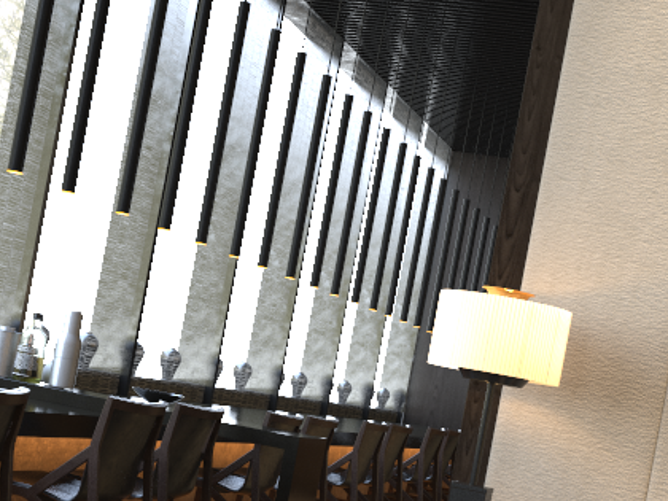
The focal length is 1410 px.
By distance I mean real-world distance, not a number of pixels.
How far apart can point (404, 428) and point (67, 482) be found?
11.6 ft

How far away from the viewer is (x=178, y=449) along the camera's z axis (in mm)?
5379

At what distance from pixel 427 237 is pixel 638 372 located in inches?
489

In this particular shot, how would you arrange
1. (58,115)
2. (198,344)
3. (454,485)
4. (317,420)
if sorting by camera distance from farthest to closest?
(198,344) > (58,115) > (317,420) > (454,485)

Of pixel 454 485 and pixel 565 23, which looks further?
pixel 565 23

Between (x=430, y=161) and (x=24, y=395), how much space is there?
12953mm

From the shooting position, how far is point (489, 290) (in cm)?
394

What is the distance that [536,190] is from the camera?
14.0 ft

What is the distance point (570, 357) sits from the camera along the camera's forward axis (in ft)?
13.7

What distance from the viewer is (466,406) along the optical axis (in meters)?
4.22

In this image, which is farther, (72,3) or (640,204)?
(72,3)

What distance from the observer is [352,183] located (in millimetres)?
9591

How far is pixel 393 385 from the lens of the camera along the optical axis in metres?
16.5

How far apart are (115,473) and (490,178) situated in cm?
1208

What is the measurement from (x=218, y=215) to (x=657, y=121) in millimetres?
6650

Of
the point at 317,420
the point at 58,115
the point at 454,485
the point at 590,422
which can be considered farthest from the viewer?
the point at 58,115

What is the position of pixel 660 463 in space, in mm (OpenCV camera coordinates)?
(955, 621, 4050)

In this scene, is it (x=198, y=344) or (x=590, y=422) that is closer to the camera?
(x=590, y=422)

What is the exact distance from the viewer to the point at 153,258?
9.63 metres

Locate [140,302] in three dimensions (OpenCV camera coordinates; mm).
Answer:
(-1284, 354, 9414)

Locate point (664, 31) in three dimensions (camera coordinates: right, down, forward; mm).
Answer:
(980, -647, 4231)

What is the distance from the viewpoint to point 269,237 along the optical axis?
8.18m

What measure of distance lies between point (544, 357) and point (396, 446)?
15.6 feet
